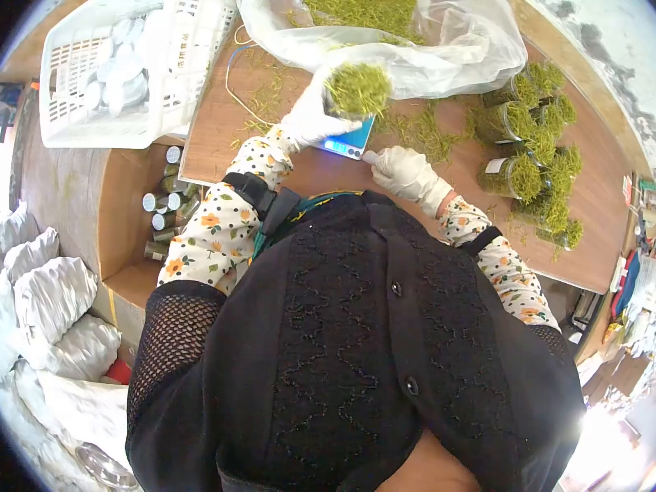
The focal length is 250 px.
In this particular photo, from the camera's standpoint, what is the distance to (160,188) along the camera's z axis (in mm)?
1052

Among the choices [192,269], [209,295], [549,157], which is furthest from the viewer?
[549,157]

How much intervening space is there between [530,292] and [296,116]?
40.2 cm

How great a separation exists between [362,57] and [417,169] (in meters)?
0.22

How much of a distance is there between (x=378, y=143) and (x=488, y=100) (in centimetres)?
31.0

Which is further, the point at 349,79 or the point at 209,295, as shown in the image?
the point at 349,79

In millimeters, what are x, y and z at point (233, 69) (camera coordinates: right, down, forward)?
(-209, -370, 412)

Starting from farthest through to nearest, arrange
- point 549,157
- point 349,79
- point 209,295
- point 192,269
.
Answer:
point 549,157, point 349,79, point 192,269, point 209,295

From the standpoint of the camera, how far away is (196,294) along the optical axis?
0.20 meters

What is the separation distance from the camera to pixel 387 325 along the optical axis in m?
0.16

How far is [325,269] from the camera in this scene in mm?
179

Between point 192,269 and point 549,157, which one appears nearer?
point 192,269

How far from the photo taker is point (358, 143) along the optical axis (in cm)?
45.4

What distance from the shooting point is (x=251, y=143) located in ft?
1.04

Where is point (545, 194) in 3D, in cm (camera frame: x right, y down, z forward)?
(49.1, -11.6, 40.3)

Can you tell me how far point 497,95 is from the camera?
0.40 meters

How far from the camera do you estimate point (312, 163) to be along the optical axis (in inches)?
18.46

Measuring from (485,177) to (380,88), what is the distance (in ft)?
1.06

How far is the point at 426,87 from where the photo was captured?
34.9cm

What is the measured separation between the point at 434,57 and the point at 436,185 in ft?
0.79

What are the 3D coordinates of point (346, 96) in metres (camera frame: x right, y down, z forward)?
(0.022, -0.200, 0.295)

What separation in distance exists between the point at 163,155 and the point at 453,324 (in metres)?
1.31

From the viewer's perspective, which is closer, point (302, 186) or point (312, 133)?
point (312, 133)
